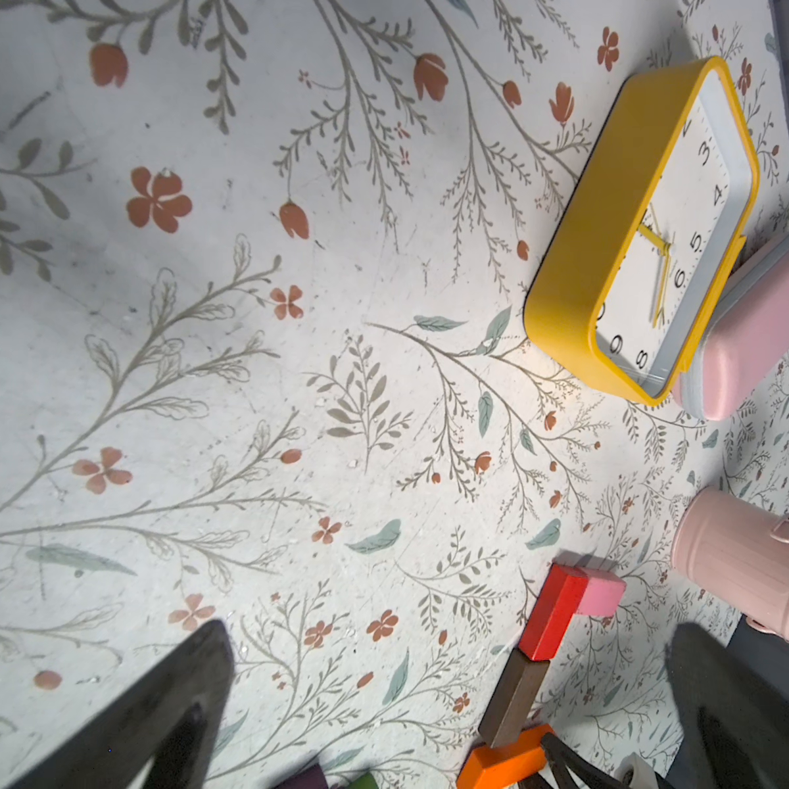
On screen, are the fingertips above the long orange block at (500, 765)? yes
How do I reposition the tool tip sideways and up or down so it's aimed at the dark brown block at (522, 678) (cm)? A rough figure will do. right 5 centimeters, down 20 centimeters
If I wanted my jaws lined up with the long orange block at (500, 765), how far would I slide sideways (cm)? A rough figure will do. right 3 centimeters
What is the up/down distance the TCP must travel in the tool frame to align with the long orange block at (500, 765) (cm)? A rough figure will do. down 26 centimeters
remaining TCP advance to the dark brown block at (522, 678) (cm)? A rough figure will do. 12 centimeters
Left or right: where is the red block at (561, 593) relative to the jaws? right
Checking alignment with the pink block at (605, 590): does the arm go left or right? right
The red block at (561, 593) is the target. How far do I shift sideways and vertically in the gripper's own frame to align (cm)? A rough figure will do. right 7 centimeters, down 15 centimeters
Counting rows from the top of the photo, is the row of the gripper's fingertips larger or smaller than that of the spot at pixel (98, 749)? smaller
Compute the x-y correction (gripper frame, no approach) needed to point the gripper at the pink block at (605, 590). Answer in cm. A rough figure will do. right 11 centimeters, down 18 centimeters
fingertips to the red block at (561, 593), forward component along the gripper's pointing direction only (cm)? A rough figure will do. 14 centimeters
